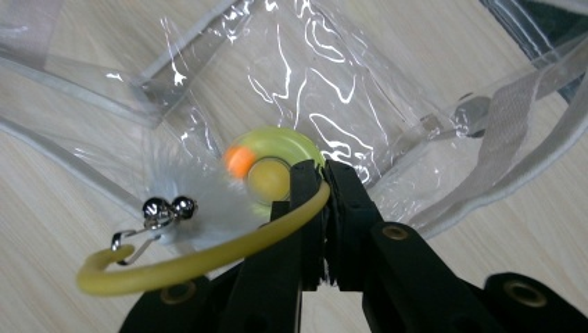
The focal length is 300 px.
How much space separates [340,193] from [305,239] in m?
0.017

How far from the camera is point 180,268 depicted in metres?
0.060

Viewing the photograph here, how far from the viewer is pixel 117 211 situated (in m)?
0.300

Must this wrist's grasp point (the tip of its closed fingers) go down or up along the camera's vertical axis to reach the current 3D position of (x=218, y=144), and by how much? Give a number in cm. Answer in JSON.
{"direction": "up", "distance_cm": 3.1}

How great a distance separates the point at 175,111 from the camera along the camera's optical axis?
0.302 metres

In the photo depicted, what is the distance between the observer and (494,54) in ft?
1.047

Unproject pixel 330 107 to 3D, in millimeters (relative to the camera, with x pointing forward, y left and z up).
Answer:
(311, -39, 62)

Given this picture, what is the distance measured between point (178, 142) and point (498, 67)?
346 millimetres

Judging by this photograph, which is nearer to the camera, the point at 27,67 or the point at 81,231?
the point at 27,67

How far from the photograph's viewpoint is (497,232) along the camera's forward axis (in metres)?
0.314

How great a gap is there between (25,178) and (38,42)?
0.543ft

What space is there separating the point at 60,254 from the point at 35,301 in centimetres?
5.2

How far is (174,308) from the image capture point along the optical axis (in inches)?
2.11

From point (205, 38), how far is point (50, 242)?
25.7 centimetres

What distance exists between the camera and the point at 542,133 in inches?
12.53

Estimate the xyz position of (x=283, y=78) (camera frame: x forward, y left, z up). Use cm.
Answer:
(30.9, 0.9, 9.1)

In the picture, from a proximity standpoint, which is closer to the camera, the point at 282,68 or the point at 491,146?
the point at 491,146

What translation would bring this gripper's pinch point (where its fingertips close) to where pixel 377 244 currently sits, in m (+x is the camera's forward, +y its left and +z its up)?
(-0.045, -0.010, -0.009)

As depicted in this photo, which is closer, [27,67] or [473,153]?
[27,67]

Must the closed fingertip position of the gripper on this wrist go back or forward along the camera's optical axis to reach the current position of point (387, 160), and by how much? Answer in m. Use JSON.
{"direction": "forward", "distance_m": 0.194}

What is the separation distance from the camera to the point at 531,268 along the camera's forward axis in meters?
0.314

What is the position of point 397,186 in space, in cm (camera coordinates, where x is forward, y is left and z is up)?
(31.1, -10.8, -2.0)

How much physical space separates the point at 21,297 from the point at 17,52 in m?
0.245

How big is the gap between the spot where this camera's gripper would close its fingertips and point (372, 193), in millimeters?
200

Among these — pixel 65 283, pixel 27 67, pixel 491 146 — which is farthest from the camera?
pixel 65 283

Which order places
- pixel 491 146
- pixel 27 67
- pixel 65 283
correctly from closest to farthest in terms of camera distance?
pixel 491 146
pixel 27 67
pixel 65 283

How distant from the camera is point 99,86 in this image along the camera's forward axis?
11.84 inches
